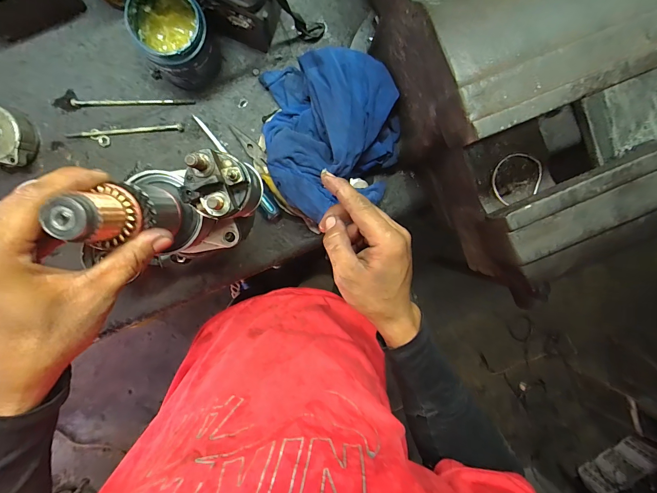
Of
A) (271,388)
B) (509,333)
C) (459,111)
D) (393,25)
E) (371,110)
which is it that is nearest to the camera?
(459,111)

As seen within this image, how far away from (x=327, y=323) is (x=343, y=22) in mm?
465

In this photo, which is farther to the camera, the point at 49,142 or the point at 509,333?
the point at 509,333

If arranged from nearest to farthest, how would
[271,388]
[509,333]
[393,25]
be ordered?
[271,388] → [393,25] → [509,333]

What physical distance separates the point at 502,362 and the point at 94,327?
1728mm

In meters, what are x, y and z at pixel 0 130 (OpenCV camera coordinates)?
(-0.447, -0.157, 0.441)

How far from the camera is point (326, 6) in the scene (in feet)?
1.66

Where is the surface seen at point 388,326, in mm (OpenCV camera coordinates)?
(57, 76, 309)

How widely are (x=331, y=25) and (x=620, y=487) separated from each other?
2.02 metres

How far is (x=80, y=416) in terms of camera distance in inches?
53.58

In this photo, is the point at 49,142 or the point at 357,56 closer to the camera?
the point at 357,56

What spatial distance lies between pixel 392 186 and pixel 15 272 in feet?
1.53

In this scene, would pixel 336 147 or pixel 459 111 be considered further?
pixel 336 147

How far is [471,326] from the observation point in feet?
4.88

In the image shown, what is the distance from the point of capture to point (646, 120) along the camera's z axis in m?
0.54

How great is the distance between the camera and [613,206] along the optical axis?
279 millimetres

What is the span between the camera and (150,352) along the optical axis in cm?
137.9

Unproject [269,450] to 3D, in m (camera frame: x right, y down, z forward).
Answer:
(-0.043, 0.148, 0.234)

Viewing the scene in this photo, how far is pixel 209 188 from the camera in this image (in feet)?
0.84

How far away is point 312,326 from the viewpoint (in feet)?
1.49

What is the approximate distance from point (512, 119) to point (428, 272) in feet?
4.05

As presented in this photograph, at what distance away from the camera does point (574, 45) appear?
0.27 meters

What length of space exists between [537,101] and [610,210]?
115 millimetres
